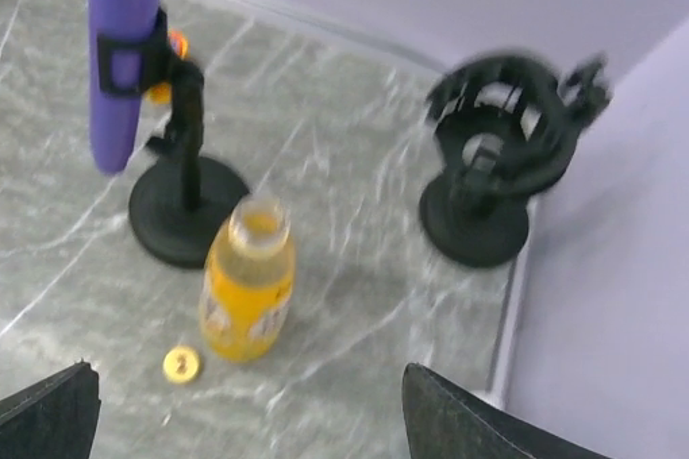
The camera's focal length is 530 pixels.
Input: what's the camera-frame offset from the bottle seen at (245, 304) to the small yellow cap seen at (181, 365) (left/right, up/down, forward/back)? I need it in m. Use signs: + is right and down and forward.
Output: [-0.059, 0.050, 0.126]
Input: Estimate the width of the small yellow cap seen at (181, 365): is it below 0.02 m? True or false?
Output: false
